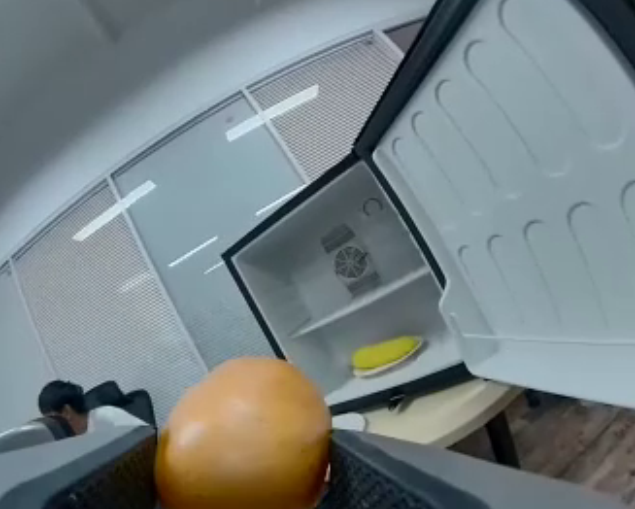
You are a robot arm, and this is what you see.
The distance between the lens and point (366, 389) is 61 centimetres.
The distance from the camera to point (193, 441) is 7 centimetres.
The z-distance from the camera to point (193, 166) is 176 centimetres.
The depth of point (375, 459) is 7 centimetres.
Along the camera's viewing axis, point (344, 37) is 196 centimetres out.
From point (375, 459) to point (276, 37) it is 252 centimetres.
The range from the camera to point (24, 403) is 139 centimetres.
